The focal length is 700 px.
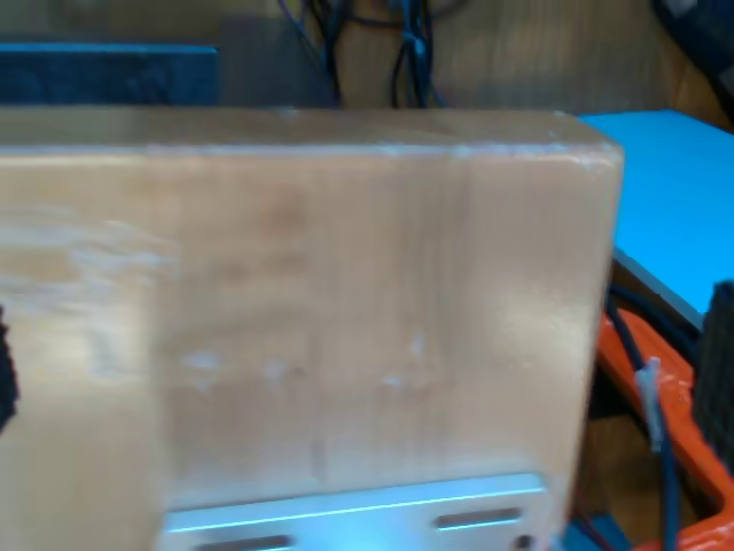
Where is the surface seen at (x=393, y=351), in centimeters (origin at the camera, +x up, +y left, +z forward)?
(-2.3, -0.6, 20.7)

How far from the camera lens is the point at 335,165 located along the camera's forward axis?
0.18 metres

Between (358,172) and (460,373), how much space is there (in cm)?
7.3

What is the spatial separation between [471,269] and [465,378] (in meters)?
0.04

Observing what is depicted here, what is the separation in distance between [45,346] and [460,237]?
0.377ft

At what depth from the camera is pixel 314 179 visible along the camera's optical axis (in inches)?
7.10

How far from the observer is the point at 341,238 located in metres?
0.19

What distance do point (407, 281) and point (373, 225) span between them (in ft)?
0.07

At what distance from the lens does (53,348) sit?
186mm

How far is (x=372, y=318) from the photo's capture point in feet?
0.66

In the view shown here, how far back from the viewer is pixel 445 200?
0.19 meters

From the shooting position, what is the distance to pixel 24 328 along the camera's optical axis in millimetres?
182

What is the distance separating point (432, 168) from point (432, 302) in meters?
0.04

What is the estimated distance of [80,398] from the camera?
7.65 inches

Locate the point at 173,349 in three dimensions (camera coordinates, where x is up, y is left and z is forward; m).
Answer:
(-0.021, 0.056, 0.193)

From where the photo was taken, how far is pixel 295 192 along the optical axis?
181mm

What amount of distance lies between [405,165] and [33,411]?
0.12m

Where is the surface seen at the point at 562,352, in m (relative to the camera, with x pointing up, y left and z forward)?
(-0.025, -0.059, 0.219)
